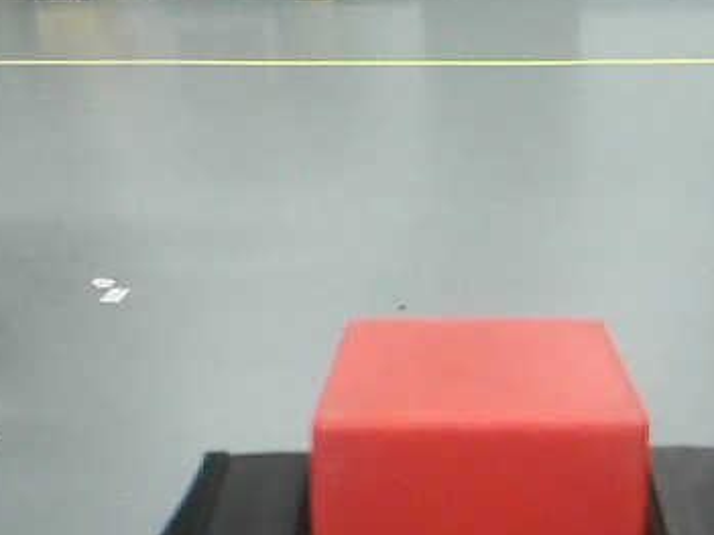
depth check: the red block near x=479, y=513 vs the point at x=94, y=377, which is farther
Reply in plain English. In terms of distance to the camera, between the red block near x=479, y=513 and the point at x=94, y=377 the larger belongs to the point at x=94, y=377.
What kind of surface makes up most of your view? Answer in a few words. A smooth grey floor
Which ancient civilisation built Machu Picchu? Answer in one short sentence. Machu Picchu was built by the Inca.
Estimate the distance that separates the red block near x=479, y=513 and the point at x=529, y=405. [m] Reply in plain English. The vector from the red block near x=479, y=513 to the point at x=529, y=405 has a length of 0.01 metres.
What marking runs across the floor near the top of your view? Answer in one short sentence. A yellow line runs across the floor.
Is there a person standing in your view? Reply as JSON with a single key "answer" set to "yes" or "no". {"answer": "no"}
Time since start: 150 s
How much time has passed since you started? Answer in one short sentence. 150 seconds have passed since the start.
How far into the scene is the point at x=359, y=263, counting from the camera, in m? Reply in plain English. The point at x=359, y=263 lies at roughly 2.37 metres from the camera.
Checking: how far is the point at x=529, y=405 from my camera right now, in m? Reply in plain English. In this image, the depth of the point at x=529, y=405 is roughly 0.10 metres.
